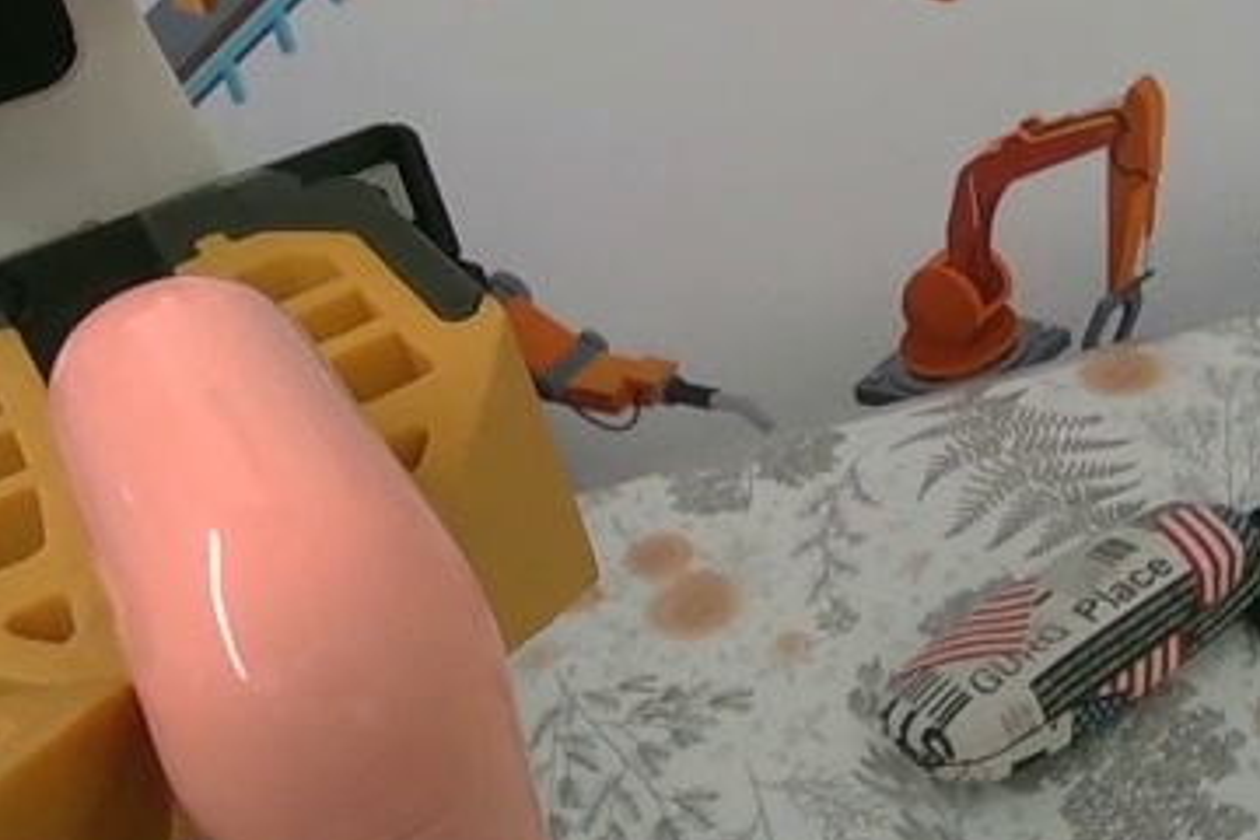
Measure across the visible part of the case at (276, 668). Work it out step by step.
Physical size ~ 2.1 cm
Edges: (144, 722), (482, 587)
Size in the image = sqrt((482 - 144)**2 + (722 - 587)**2) = 364 px
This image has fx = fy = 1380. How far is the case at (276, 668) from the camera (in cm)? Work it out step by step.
Distance = focal length * physical size / size in the image = 1380 * 2.1 / 364 = 8.0 cm
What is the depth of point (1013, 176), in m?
0.735
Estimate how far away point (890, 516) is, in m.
0.612
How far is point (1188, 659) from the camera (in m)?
0.493
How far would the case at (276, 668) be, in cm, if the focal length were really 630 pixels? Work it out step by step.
Distance = focal length * physical size / size in the image = 630 * 2.1 / 364 = 3.6 cm
